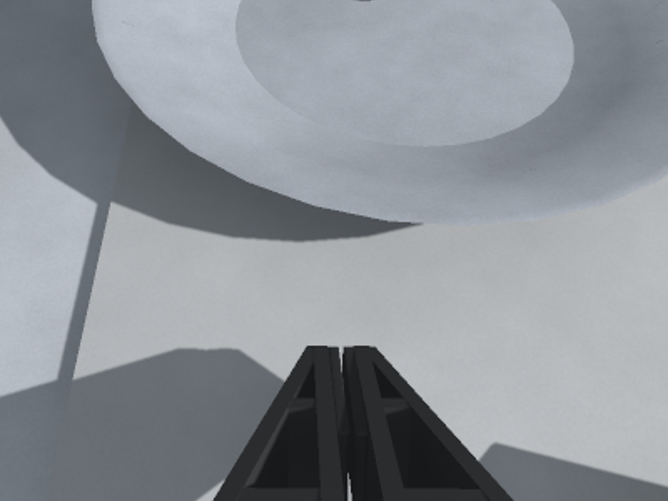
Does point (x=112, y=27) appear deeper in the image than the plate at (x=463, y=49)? No.
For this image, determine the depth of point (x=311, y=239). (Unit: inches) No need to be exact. It's about 8 inches away.
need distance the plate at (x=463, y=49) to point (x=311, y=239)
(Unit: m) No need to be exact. It comes to 0.10 metres.
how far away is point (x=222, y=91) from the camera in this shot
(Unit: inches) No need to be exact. Maybe 9 inches.
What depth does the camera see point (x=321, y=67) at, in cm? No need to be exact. 24 centimetres.
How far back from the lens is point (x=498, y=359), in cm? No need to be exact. The camera is 18 centimetres from point (x=498, y=359).
